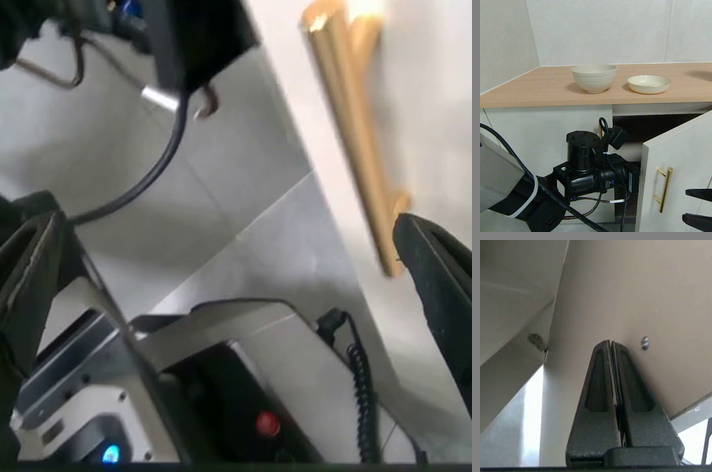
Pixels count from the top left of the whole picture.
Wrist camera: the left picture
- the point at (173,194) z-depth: 84.4 centimetres.
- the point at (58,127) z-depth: 66.0 centimetres.
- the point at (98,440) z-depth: 37.3 centimetres.
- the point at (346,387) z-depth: 50.1 centimetres.
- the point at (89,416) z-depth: 38.1 centimetres.
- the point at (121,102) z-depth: 68.2 centimetres.
